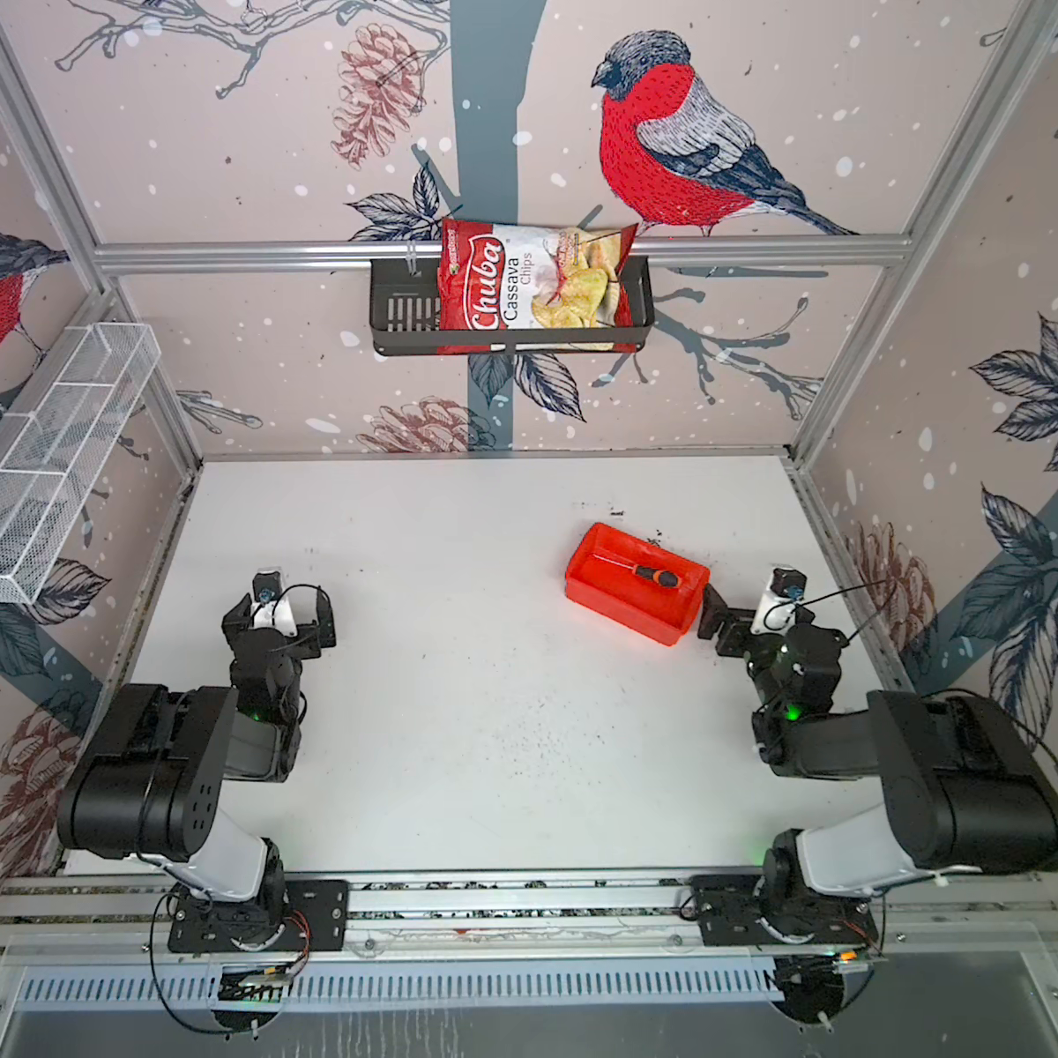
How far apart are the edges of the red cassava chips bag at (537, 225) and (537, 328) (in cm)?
13.4
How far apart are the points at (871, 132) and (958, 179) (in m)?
0.131
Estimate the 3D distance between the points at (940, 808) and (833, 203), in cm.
81.7
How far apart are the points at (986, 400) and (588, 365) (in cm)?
56.1
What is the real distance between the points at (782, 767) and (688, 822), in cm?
17.8
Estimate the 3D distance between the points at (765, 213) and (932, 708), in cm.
71.4
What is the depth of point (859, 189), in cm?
89.4
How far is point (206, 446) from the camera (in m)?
1.260
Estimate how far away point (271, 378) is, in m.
1.144
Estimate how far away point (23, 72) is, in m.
0.780
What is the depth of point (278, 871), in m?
0.673
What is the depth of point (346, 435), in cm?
125.2
